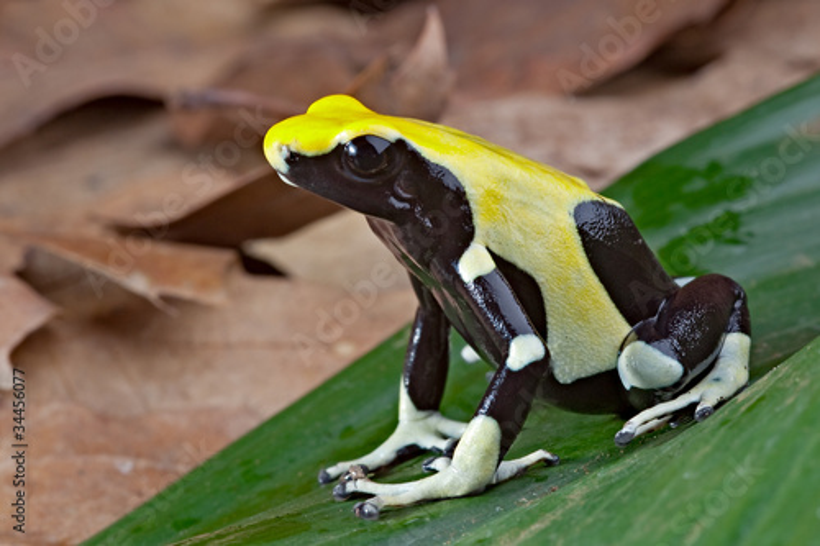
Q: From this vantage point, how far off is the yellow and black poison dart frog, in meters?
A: Roughly 0.111 metres.
